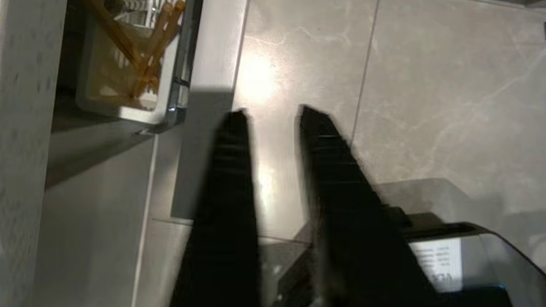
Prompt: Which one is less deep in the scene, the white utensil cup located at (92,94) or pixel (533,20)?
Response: The white utensil cup located at (92,94)

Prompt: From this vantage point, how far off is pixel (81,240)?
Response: 31cm

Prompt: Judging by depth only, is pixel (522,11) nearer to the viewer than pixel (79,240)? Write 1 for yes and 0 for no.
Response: 0

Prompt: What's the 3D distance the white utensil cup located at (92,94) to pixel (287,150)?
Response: 62cm

